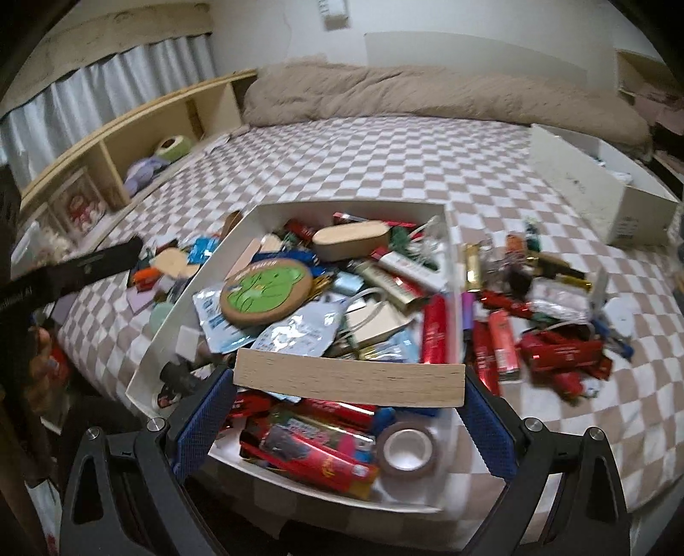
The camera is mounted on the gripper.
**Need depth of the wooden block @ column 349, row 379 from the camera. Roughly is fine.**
10 centimetres

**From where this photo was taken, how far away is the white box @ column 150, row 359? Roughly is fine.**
20 centimetres

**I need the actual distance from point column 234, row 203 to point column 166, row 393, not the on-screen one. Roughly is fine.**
43 centimetres

